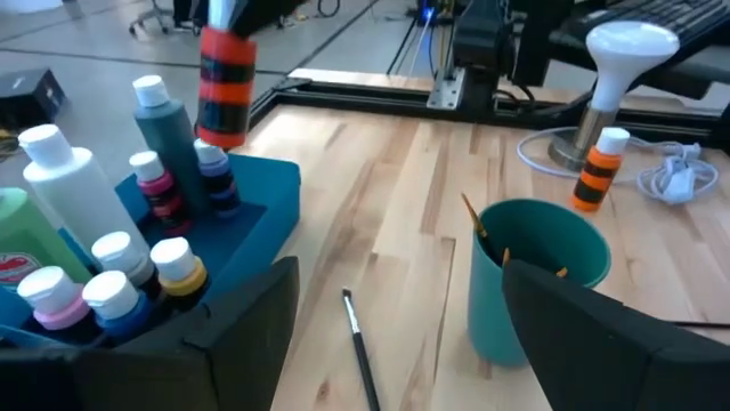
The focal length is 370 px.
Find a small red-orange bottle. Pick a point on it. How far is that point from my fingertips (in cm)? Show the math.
Where the fingertips would meet: pixel (402, 274), depth ~ 11.0 cm
Small red-orange bottle: pixel (605, 159), depth ~ 40.5 cm
Ahead = object depth - fingertip depth = 40.5 - 11.0 = 29.5 cm
Right of the fingertips ~ 25.2 cm
Down from the fingertips ~ -7.4 cm
Total distance = sqrt(ahead**2 + right**2 + down**2) = sqrt(29.5**2 + 25.2**2 + (-7.4)**2) = 39.5 cm
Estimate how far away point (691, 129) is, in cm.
56.2
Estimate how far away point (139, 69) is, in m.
3.213
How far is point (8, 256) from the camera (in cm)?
26.4
